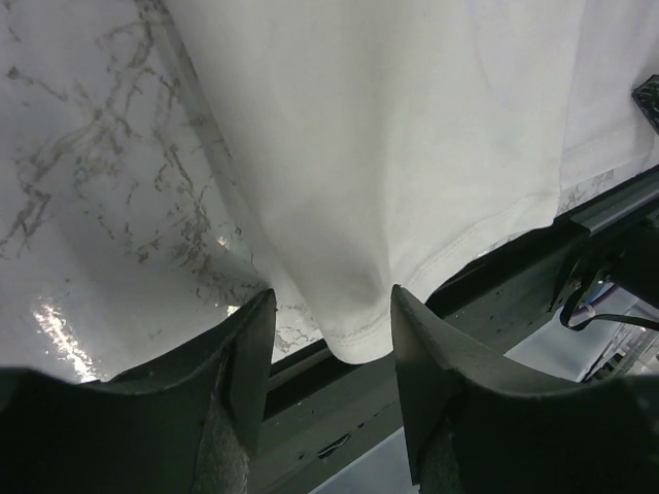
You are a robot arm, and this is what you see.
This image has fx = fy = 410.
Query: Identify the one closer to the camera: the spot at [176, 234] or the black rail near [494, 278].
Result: spot at [176, 234]
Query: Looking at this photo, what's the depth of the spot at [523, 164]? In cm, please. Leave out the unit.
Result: 18.6
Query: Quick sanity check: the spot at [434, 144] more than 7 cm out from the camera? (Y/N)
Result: Y.
